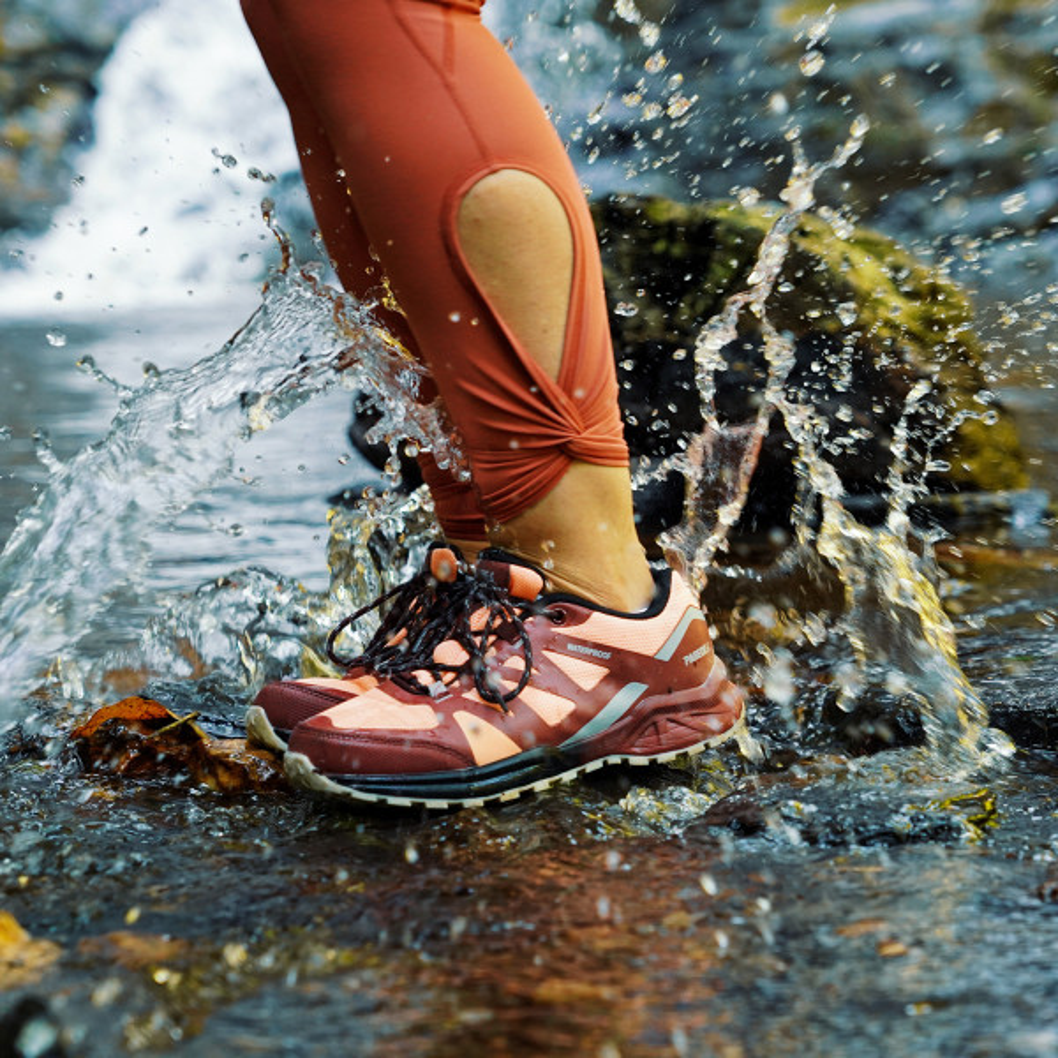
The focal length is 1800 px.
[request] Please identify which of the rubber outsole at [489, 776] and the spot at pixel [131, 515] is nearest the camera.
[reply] The rubber outsole at [489, 776].
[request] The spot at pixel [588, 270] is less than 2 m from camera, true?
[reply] Yes.
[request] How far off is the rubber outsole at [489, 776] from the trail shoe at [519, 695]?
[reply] 0.058 m.
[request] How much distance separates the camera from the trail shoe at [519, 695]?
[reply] 1.085 m.
